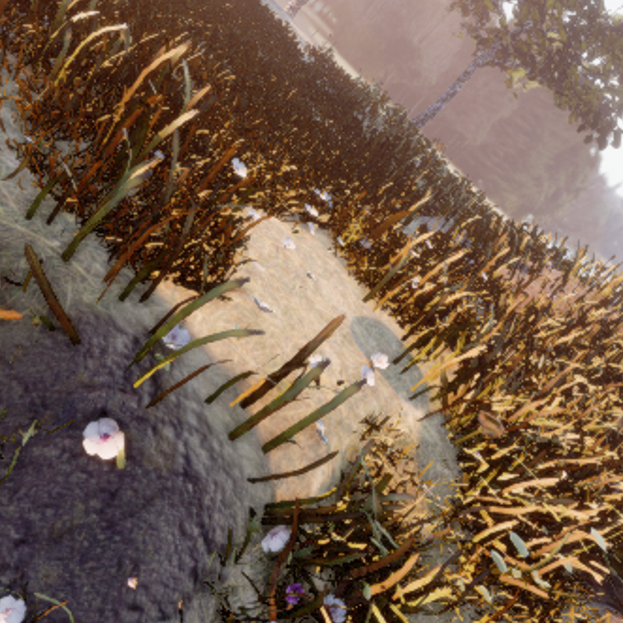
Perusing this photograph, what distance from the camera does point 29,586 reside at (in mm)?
3753

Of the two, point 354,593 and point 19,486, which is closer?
point 19,486

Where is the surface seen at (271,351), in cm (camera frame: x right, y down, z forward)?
(-41, 42, 613)

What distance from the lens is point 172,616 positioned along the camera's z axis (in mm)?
3893

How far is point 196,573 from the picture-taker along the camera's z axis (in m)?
4.08

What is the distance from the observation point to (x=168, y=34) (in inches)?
434

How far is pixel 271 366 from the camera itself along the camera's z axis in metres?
5.94

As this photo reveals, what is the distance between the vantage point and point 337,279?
8.92 meters

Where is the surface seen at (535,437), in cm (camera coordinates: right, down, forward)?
(320, 183, 859)

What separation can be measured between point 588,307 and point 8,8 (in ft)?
43.8

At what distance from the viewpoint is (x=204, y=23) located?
46.0ft

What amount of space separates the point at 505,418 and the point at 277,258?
3.74 meters

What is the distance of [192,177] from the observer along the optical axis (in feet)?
24.5

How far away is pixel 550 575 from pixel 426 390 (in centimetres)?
304

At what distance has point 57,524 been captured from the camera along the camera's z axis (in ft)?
12.9

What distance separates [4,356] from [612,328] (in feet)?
44.7

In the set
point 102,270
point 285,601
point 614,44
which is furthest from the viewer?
point 614,44

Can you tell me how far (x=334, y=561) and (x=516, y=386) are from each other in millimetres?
5320

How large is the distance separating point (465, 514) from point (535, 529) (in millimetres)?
1201

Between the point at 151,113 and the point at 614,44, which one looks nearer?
the point at 151,113

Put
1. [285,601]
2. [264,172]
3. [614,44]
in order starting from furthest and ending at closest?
1. [614,44]
2. [264,172]
3. [285,601]

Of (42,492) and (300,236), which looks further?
(300,236)

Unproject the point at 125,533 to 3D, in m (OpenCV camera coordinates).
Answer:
(-1.26, 1.51, 3.95)
